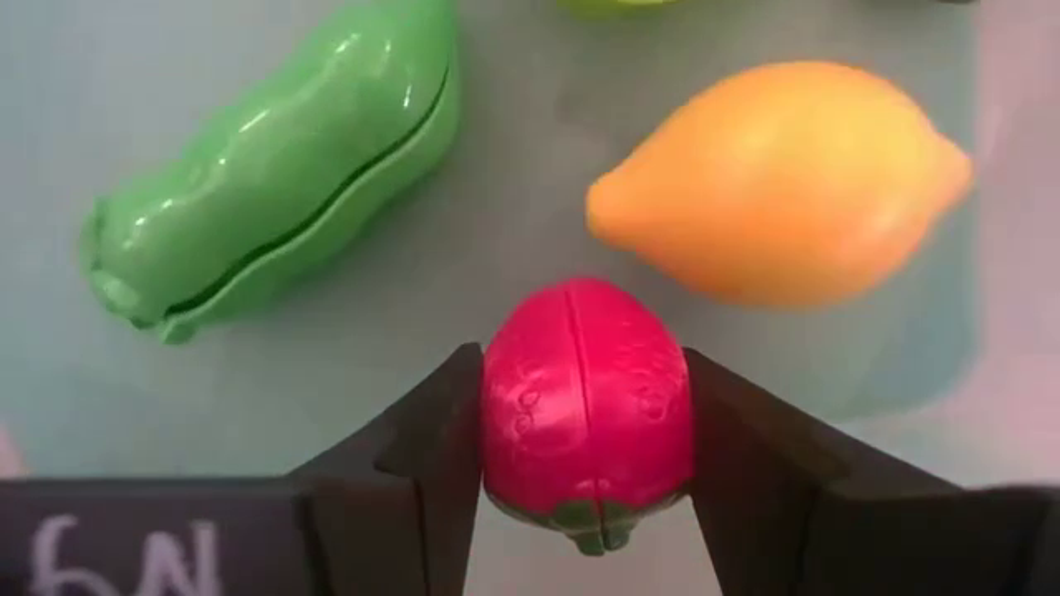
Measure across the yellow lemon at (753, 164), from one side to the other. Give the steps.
True size ≈ 4.4 cm
Edge pixels: (693, 96), (863, 290)
Apparent size = √((863 - 693)² + (290 - 96)²) = 258 px
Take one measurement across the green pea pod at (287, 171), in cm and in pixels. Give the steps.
True size ≈ 7.9 cm
Edge pixels: (111, 311), (456, 38)
Apparent size = √((456 - 111)² + (311 - 38)²) = 440 px
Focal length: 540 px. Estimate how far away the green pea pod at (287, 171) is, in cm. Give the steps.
Depth = focal length · true size / apparent size = 540 · 7.9 / 440 = 9.7 cm
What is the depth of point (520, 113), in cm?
11.5
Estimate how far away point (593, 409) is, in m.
0.079
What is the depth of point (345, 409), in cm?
12.5
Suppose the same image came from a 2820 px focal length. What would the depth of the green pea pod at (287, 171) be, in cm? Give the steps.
Depth = focal length · true size / apparent size = 2820 · 7.9 / 440 = 50.6 cm
